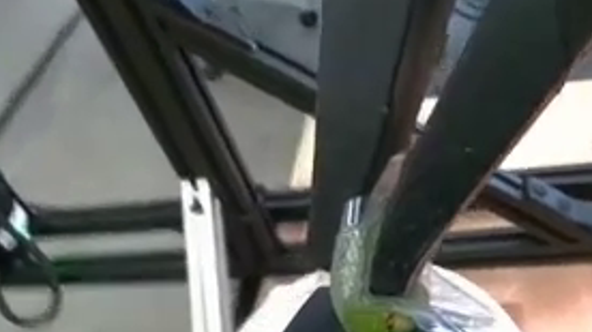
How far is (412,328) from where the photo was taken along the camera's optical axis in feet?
0.286

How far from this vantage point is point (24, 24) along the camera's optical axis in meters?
3.597

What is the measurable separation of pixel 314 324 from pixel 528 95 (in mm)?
39

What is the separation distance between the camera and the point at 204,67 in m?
0.439

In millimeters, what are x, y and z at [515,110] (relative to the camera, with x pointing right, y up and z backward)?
(25, 6, -78)

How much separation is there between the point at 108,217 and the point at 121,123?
2062mm

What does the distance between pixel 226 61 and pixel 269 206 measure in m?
0.171

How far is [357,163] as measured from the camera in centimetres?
8.6

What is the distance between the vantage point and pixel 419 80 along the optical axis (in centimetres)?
8.6

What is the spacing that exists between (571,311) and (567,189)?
3.40 inches

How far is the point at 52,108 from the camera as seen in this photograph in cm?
286.6

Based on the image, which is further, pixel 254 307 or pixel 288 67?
pixel 254 307

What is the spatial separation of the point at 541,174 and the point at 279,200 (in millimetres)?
194

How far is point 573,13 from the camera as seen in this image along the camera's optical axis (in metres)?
0.074

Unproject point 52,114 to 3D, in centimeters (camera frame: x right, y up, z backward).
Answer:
(-96.2, 20.1, -282.0)

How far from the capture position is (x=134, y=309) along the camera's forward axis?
1.809 metres

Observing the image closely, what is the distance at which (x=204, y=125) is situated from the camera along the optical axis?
1.421 ft

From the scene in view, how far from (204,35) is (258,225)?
157 millimetres

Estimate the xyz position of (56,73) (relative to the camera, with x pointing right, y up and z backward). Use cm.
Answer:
(-103.0, 39.5, -308.3)
